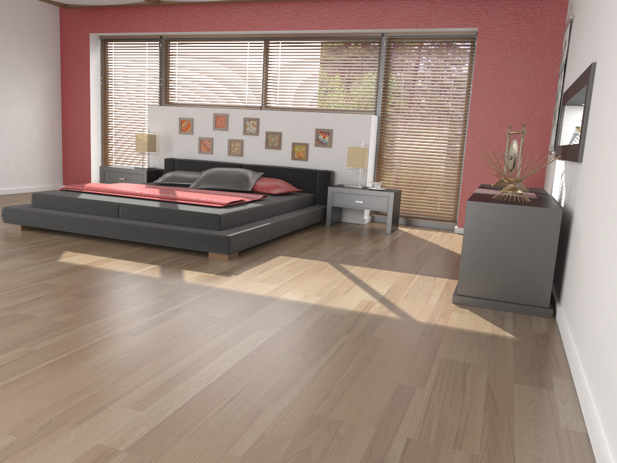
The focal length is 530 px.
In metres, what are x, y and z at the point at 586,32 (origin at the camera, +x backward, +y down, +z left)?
(-3.32, -1.24, -1.73)

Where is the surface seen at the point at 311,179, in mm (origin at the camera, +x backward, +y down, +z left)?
(-5921, -578, -30)

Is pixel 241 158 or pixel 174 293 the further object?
pixel 241 158

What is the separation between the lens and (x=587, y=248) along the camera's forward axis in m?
2.34

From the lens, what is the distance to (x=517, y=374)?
7.18ft

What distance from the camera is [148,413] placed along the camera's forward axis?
1722 mm

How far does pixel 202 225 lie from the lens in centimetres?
403

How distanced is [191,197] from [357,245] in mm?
1495

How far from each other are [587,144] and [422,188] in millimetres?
3296

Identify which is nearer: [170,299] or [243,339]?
[243,339]

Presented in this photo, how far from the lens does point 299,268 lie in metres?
3.76

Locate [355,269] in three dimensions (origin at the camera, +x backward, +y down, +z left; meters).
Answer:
(-3.84, 0.27, -0.34)

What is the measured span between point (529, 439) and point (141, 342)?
1553 mm

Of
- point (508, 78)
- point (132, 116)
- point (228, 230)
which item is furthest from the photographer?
point (132, 116)

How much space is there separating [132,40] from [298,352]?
6.10 meters

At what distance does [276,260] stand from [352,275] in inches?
25.3

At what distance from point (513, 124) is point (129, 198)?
3.78 m

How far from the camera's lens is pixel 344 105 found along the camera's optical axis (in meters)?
6.16

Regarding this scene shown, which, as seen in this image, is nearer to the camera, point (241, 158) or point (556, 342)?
point (556, 342)

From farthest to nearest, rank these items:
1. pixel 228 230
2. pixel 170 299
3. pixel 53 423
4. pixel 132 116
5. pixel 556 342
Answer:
pixel 132 116, pixel 228 230, pixel 170 299, pixel 556 342, pixel 53 423

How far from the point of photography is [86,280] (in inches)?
124

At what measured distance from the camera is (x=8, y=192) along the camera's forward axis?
6.69 metres

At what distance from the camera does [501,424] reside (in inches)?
70.3
